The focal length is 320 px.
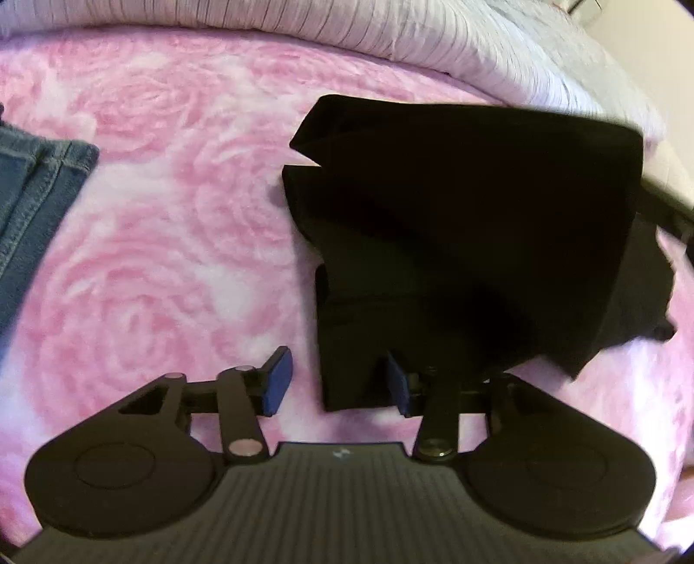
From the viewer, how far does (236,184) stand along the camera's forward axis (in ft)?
0.61

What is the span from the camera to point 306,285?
17.8 centimetres

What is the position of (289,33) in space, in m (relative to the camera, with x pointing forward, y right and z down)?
(0.275, -0.061, -0.276)

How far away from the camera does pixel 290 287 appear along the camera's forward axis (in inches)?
6.83

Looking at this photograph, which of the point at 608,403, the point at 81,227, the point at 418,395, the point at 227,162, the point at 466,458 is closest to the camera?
the point at 466,458

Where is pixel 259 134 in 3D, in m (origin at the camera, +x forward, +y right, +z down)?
(0.211, -0.061, -0.107)

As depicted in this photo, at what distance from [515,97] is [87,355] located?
24.71 inches

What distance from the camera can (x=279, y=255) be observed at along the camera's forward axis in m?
0.18

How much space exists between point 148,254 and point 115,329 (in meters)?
0.04

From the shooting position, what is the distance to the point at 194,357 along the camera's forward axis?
13.9 cm

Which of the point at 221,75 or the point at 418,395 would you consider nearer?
the point at 418,395

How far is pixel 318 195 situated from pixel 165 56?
0.725 feet

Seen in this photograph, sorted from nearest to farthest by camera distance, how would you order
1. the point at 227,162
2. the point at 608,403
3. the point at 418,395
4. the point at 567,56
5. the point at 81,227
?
1. the point at 418,395
2. the point at 81,227
3. the point at 227,162
4. the point at 608,403
5. the point at 567,56

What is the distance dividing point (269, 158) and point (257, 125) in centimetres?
3.6

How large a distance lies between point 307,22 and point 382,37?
0.09 meters

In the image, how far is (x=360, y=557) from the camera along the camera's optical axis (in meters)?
0.04

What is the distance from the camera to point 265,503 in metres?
0.05

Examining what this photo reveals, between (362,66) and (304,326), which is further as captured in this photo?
(362,66)

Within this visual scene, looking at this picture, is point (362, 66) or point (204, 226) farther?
point (362, 66)

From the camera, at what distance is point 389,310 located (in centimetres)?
17.3

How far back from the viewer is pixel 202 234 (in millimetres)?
166

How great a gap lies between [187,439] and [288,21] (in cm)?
36.9

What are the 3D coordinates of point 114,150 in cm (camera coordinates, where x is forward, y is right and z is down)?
(16.1, -15.3, -8.7)
